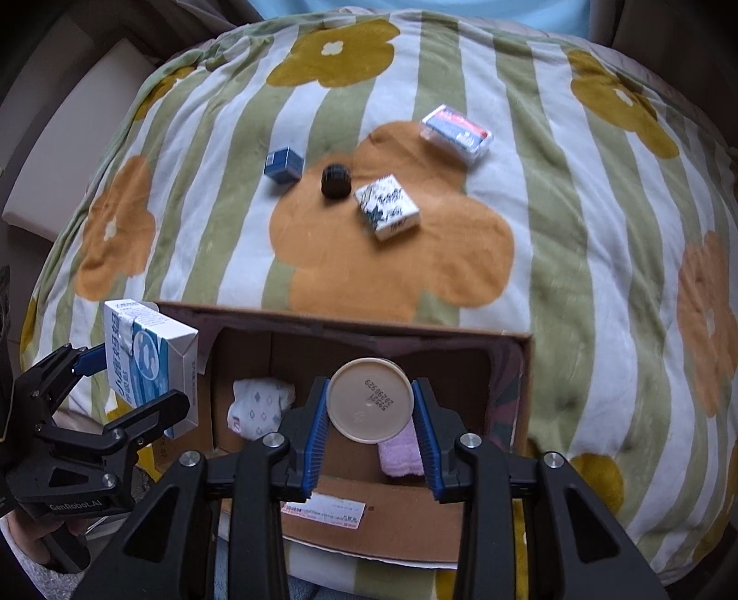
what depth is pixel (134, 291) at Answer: Pixel (134, 291) sits about 34.5 centimetres away.
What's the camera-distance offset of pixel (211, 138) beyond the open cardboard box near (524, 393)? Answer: by 19.7 centimetres
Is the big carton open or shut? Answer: open
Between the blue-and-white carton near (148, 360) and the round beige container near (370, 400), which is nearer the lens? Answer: Going with the round beige container.
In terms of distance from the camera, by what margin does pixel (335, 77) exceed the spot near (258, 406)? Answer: Around 9.9 centimetres, I think.
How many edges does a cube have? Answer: 12
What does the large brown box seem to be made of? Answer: cardboard
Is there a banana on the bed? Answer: no
